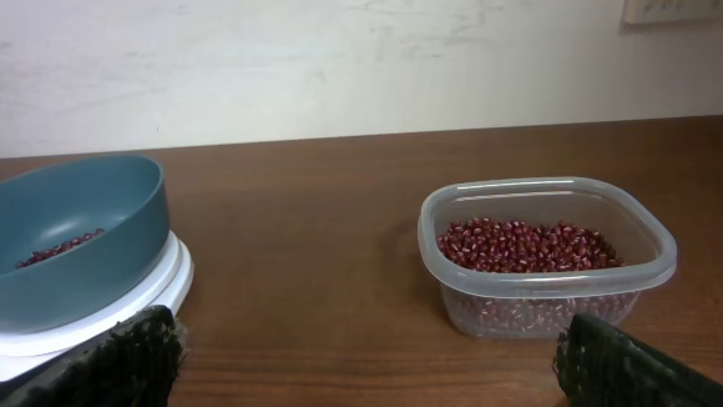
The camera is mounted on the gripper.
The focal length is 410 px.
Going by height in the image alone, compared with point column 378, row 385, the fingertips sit higher.
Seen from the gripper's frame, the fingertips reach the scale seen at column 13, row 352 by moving 24 cm left, 15 cm down and 12 cm forward.
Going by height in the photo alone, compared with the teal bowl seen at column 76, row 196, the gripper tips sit lower.
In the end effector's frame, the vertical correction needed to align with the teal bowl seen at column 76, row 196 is 9 cm down.
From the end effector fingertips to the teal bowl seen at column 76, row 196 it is 38 cm.
